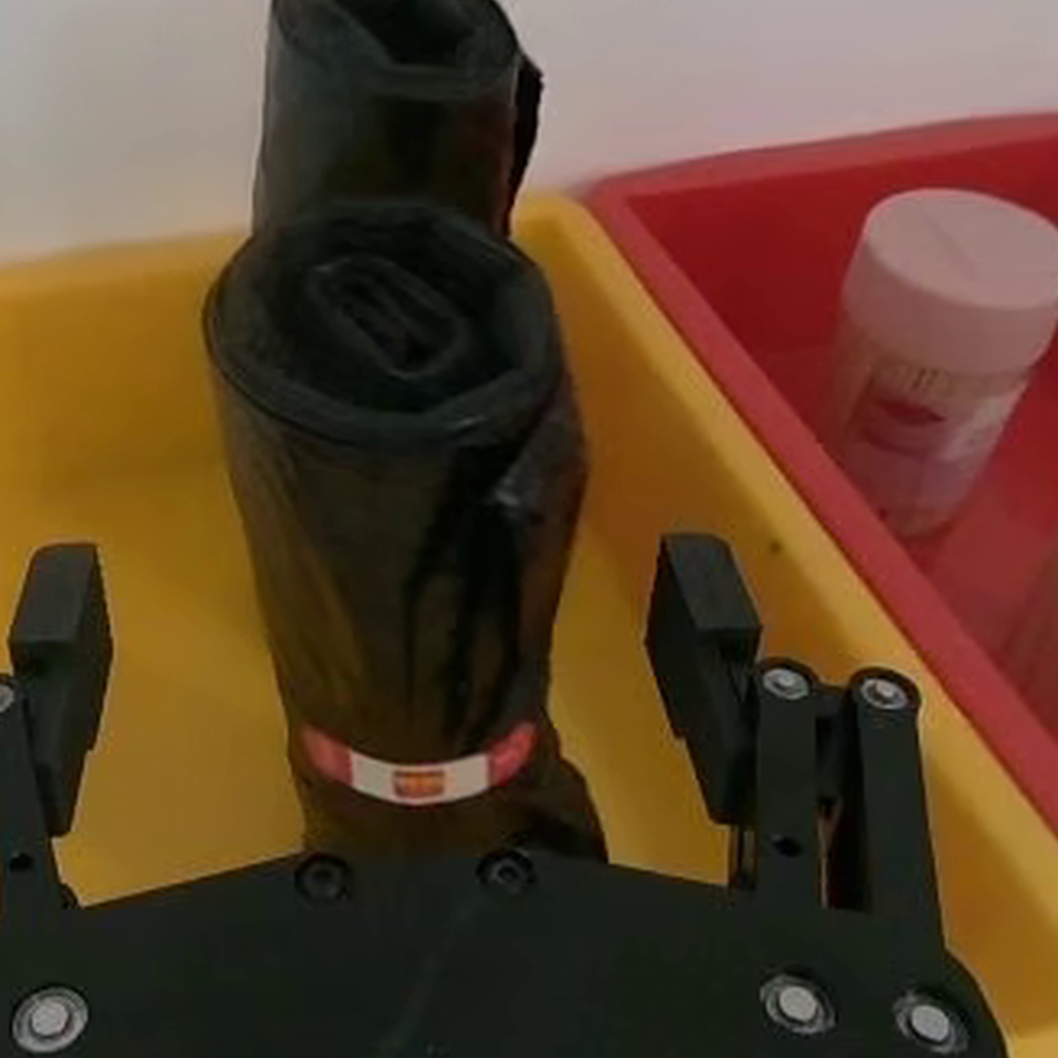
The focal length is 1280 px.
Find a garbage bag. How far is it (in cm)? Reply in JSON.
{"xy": [386, 341], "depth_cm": 14.7}
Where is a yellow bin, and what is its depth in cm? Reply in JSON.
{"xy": [56, 380], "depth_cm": 33.7}
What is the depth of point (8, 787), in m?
0.14
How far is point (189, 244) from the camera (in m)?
0.33
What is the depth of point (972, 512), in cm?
36.7
